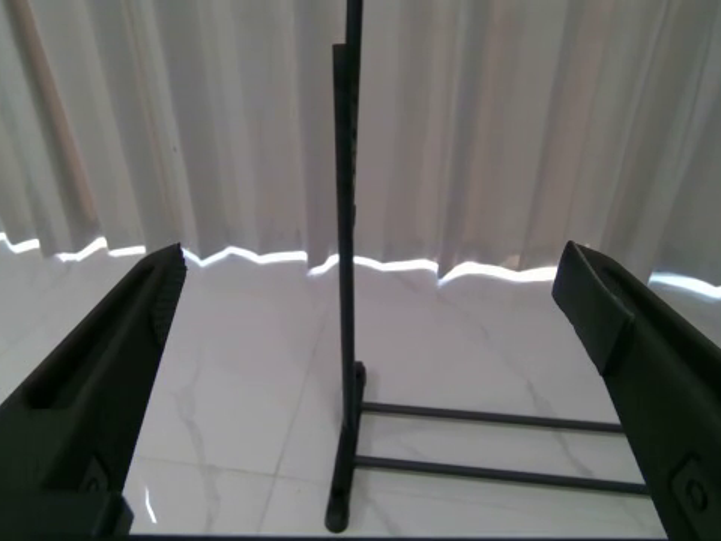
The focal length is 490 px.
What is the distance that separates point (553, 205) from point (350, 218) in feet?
2.769

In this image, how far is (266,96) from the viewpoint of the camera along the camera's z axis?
1.258m

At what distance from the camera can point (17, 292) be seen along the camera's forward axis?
4.488 feet

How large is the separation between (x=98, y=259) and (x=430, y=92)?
3.723 ft

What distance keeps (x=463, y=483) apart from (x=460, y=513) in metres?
0.060

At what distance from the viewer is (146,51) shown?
121.3 cm

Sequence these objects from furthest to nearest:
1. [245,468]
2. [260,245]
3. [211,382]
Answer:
[260,245] → [211,382] → [245,468]

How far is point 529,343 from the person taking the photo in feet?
4.108

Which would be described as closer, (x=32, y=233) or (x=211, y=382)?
(x=211, y=382)

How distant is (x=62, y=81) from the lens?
1.268 metres

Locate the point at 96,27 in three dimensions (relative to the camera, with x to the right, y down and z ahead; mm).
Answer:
(-658, -606, 1168)

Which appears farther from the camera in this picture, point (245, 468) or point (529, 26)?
point (529, 26)

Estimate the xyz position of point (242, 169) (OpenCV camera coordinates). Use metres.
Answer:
(-0.337, -0.290, 1.375)

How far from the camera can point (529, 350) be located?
4.022 ft

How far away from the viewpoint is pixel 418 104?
125.3 cm

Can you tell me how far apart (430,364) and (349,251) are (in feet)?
1.736

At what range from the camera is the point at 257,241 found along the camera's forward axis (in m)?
1.489

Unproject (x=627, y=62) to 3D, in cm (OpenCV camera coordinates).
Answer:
(62.1, -48.7, 116.6)

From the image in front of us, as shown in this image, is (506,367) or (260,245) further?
(260,245)

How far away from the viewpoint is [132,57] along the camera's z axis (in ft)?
4.026

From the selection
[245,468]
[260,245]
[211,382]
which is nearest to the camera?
[245,468]

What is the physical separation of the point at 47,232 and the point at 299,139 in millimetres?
914

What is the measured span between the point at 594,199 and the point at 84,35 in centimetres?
139.6
